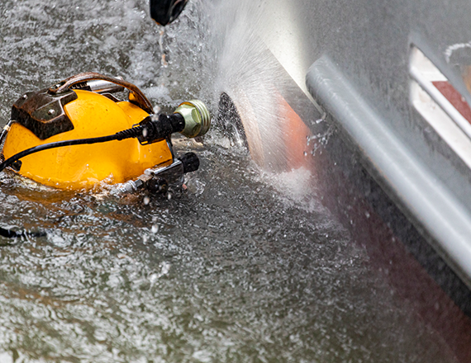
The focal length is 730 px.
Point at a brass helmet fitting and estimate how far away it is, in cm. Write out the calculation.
Pixel: (194, 118)
Endpoints: (189, 101), (199, 135)
Span in the image = √((199 - 189)² + (135 - 101)²) = 35 px
True span ≈ 6.6 cm
Depth = focal length × true span / span in the image = 730 × 6.6 / 35 = 137.7 cm
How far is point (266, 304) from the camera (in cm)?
110.2
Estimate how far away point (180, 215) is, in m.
1.29
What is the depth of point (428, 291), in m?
1.17
